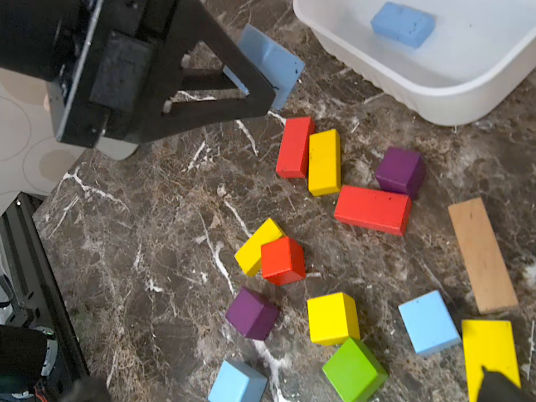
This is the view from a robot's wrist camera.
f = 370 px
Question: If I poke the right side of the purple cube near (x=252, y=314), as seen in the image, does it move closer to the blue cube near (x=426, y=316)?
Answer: no

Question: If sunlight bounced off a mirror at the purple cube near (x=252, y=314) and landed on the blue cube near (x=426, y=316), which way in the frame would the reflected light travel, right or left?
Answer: right

